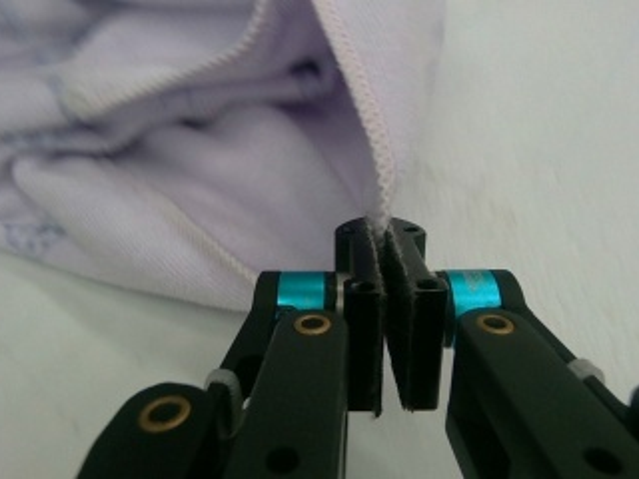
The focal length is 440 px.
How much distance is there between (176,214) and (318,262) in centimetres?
4.5

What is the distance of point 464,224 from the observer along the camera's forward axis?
0.506 ft

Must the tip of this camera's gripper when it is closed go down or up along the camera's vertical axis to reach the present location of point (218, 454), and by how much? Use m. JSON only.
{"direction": "down", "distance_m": 0.021}

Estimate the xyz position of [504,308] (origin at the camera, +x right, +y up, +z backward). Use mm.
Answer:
(33, -12, -76)

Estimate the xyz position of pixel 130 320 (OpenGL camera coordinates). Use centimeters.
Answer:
(-6.1, -2.6, -14.1)

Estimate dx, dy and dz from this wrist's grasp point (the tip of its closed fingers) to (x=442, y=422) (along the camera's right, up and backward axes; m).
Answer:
(0.022, -0.044, -0.005)

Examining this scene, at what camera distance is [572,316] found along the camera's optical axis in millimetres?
134

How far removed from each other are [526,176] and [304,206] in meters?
0.09

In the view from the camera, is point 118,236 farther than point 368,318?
Yes

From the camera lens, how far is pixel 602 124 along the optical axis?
0.18 metres

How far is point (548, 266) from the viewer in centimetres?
14.3

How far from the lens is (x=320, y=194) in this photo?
0.14 meters

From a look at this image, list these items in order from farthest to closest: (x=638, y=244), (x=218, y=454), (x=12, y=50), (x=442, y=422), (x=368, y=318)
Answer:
1. (x=12, y=50)
2. (x=638, y=244)
3. (x=442, y=422)
4. (x=368, y=318)
5. (x=218, y=454)

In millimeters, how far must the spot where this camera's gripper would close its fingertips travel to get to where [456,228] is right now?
56

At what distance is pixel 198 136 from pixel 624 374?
151mm

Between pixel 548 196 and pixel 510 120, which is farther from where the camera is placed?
pixel 510 120

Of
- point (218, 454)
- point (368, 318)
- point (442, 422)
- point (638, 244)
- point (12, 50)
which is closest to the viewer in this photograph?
point (218, 454)

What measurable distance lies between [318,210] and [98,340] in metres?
0.08

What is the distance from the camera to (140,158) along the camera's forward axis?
14.7 centimetres

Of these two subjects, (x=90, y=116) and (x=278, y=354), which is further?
(x=90, y=116)

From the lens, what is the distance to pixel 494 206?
6.21 inches

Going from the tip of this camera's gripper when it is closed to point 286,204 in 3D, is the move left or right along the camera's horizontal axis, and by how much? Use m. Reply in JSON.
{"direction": "left", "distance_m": 0.022}

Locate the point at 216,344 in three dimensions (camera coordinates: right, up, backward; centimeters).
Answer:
(-3.0, -3.1, -13.0)

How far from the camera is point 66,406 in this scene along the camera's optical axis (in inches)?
5.02

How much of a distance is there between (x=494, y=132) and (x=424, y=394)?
5.20 inches

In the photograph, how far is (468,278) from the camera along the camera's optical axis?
0.08 meters
